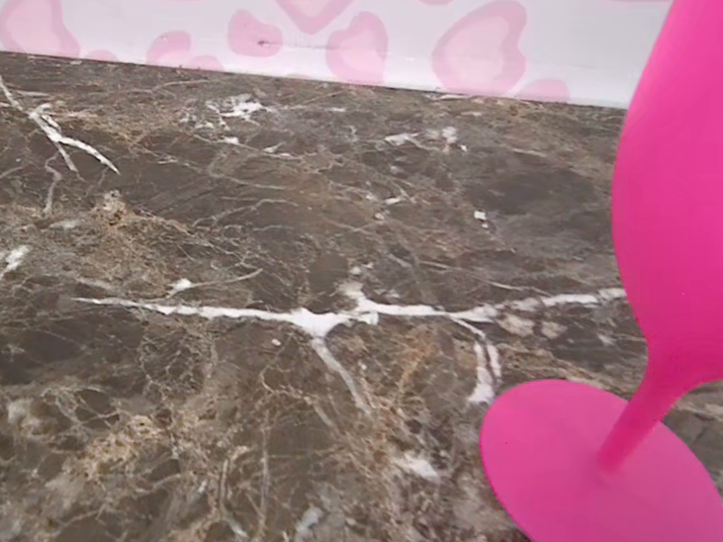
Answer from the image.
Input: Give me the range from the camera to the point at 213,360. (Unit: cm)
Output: ~25.6 cm
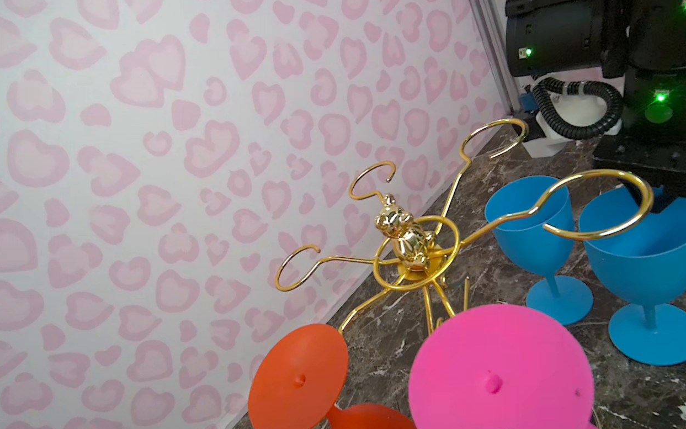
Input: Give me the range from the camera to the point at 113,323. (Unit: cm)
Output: ~55.2 cm
